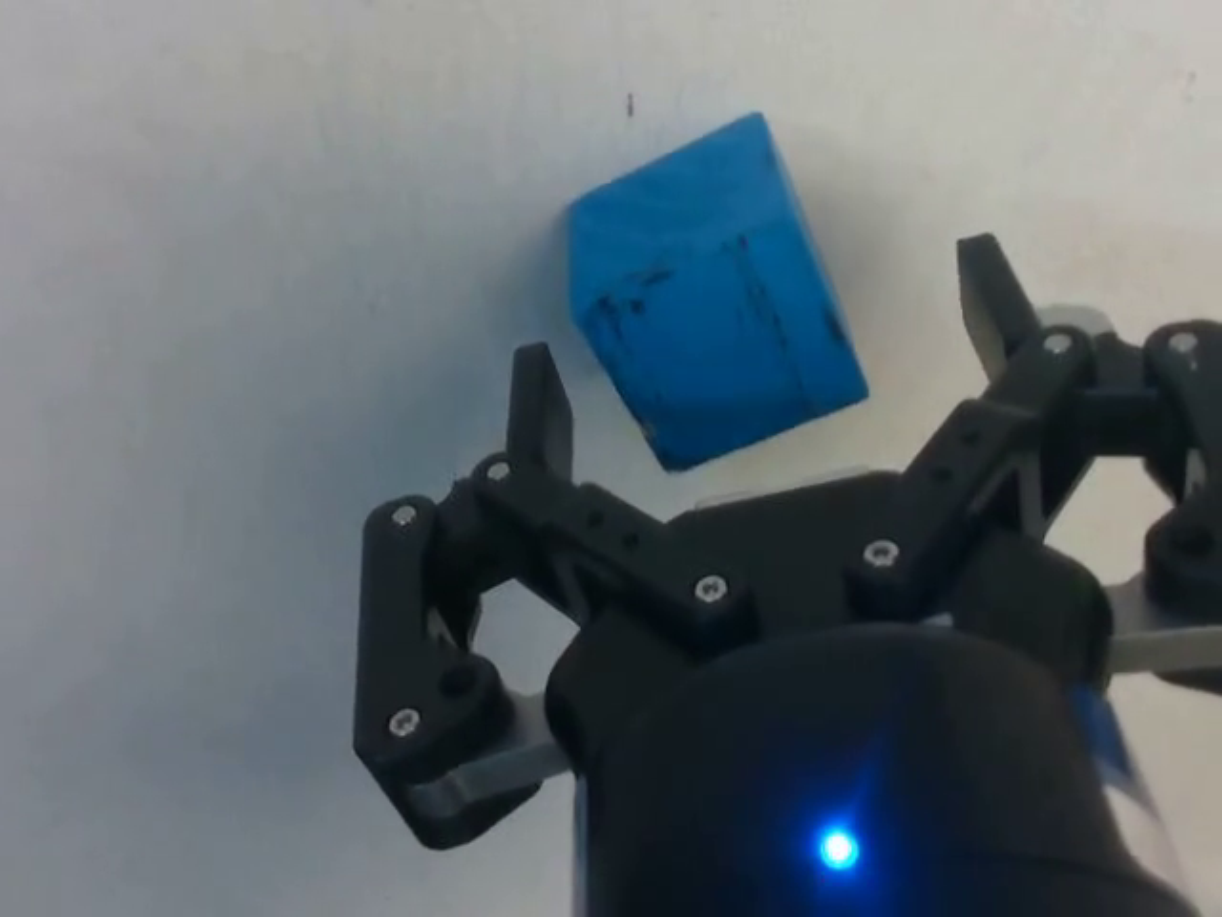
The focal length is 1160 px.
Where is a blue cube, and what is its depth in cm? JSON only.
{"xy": [713, 291], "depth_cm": 23.2}
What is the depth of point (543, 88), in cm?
26.2
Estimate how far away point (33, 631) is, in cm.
35.9
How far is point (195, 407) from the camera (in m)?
0.311
